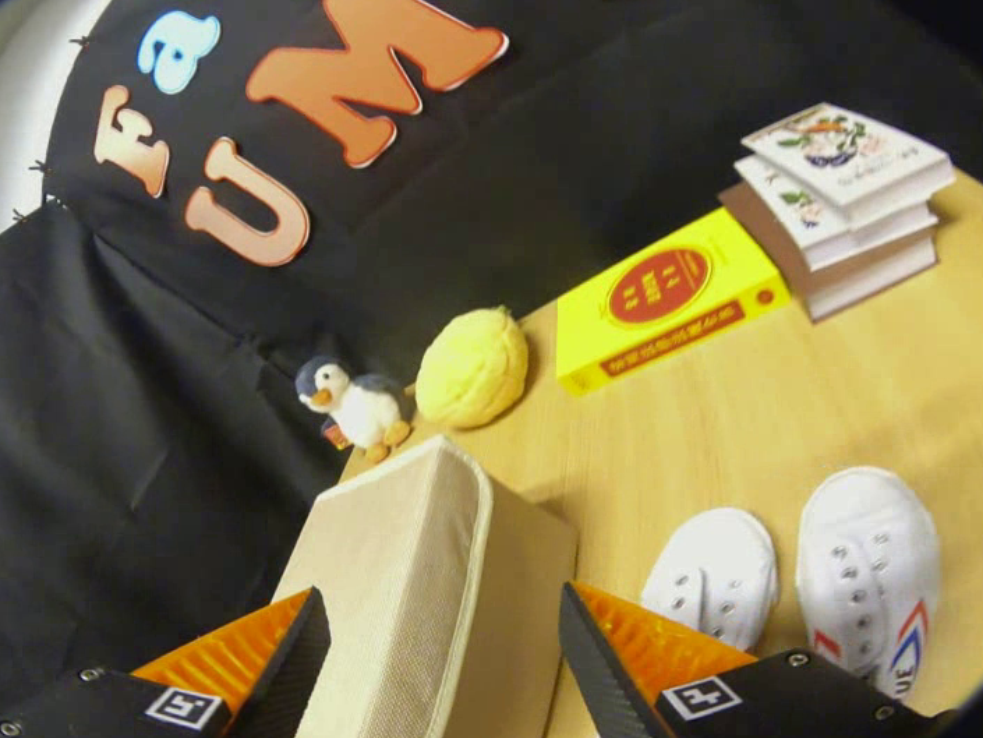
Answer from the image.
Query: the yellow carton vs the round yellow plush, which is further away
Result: round yellow plush
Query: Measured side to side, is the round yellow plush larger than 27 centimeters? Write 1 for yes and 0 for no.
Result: 0
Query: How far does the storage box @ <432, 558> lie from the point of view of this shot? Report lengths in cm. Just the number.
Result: 24.5
